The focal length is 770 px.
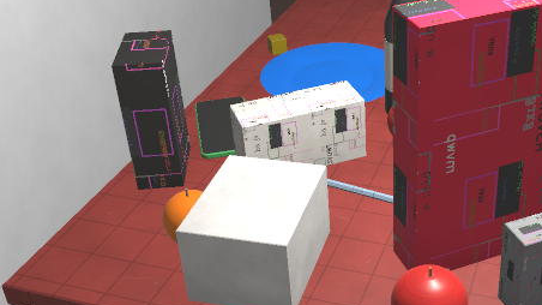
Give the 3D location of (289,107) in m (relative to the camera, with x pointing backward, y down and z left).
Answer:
(-0.962, -0.056, -0.024)

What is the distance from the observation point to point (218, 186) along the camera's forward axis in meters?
0.817

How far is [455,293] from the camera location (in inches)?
27.21

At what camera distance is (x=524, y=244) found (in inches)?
26.93

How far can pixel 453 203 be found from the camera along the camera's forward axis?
756mm

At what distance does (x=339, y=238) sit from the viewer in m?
0.869

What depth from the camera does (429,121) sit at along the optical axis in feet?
2.282

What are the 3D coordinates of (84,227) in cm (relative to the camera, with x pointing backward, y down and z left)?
(-93.3, 8.7, 21.6)

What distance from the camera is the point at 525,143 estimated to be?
2.448 ft

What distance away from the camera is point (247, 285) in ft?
2.520

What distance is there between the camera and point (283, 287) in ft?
2.474
